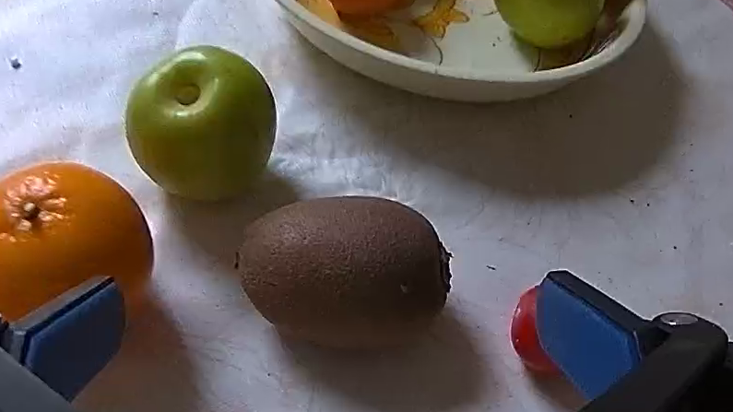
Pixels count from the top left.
Operator: Camera-to-orange @ x=53, y=225 range?
Robot: 18.2 centimetres
Operator: Camera-to-green apple @ x=202, y=112 range?
Robot: 22.0 centimetres
Operator: I'd like to know the width of the green apple @ x=202, y=112.
Robot: 5.1 centimetres
